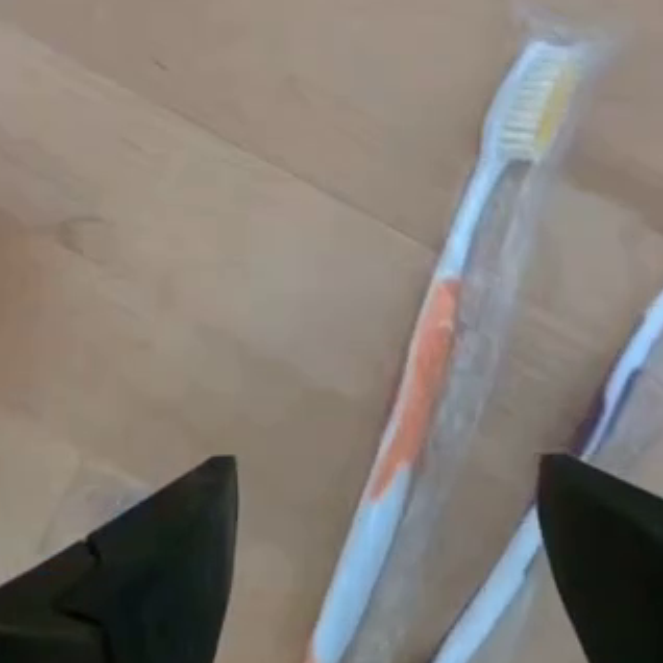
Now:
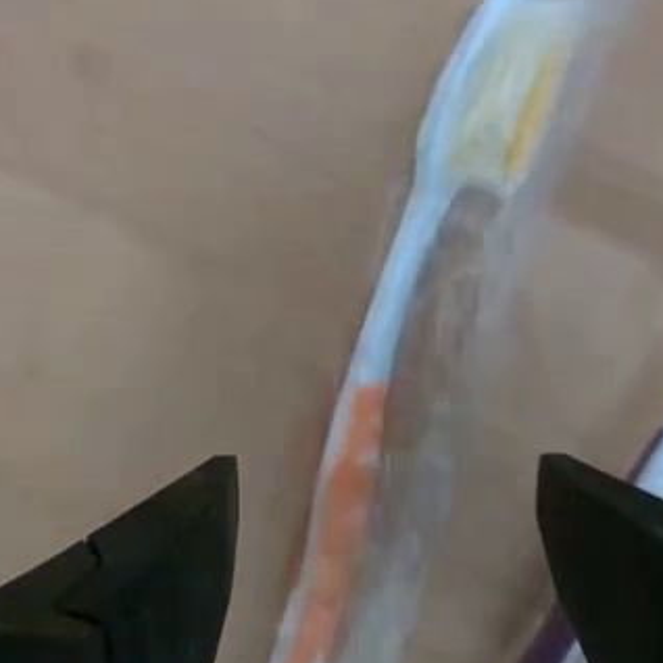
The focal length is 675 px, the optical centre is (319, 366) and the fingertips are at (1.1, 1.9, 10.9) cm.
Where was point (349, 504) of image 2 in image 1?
[432, 355]
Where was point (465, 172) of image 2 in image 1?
[511, 151]
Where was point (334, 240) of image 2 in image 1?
[430, 188]
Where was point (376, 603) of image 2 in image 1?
[447, 429]
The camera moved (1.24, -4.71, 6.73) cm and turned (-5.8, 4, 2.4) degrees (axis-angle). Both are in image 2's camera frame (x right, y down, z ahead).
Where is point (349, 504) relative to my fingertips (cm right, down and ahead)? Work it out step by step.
In image 1: (432, 355)
Lens distortion: small
Corrected for the turn = (432, 355) rotated by (5.8, -4, -2.4) degrees = (383, 283)
Shift in y = 283 - 504 = -221 px
Pixels from centre = 283 - 366 = -83 px
Depth = (focal length × move down - pixels from centre × move ahead) / shift = (675 × (-4.71) - (-83) × 6.73) / (-221) = (-3179.25 - (-558.59)) / (-221) = -2620.66 / (-221) = 11.9 cm
Right of the camera = (x - centre x) × depth / focal length = (349 - 319) × 11.9 / 675 = 0.5 cm
Down from the camera = (y - centre y) × depth / focal length = (504 - 366) × 11.9 / 675 = 2.4 cm
From the fingertips = (right, down, depth) - fingertips = (0.5, 2.4, 11.9) - (1.1, 1.9, 10.9) = (-0.6, 0.5, 1.0) cm
Between the fingers? maybe
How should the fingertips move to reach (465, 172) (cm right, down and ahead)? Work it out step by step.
In image 1: (511, 151)
Lens distortion: small
Corrected for the turn = (511, 151) rotated by (5.8, -4, -2.4) degrees = (457, 70)
Shift in y = 70 - 172 = -102 px
Pixels from centre = 70 - 366 = -296 px
Depth = (focal length × move down - pixels from centre × move ahead) / shift = (675 × (-4.71) - (-296) × 6.73) / (-102) = (-3179.25 - (-1992.08)) / (-102) = -1187.17 / (-102) = 11.6 cm
Right of the camera = (x - centre x) × depth / focal length = (465 - 319) × 11.6 / 675 = 2.5 cm
Down from the camera = (y - centre y) × depth / focal length = (172 - 366) × 11.6 / 675 = -3.3 cm
From the fingertips = (right, down, depth) - fingertips = (2.5, -3.3, 11.6) - (1.1, 1.9, 10.9) = (1.4, -5.2, 0.7) cm
Between the fingers? no
